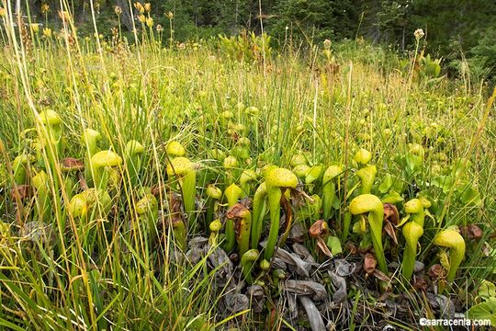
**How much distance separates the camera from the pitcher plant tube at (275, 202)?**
The depth is 154.1 cm.

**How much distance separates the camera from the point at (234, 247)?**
The depth is 173.1 cm.

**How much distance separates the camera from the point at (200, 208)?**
The depth is 173.0 cm.

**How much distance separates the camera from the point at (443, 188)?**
The depth is 181.1 cm.

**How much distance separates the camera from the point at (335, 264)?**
The depth is 169.0 cm.

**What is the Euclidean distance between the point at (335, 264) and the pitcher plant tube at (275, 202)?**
About 34.5 cm.

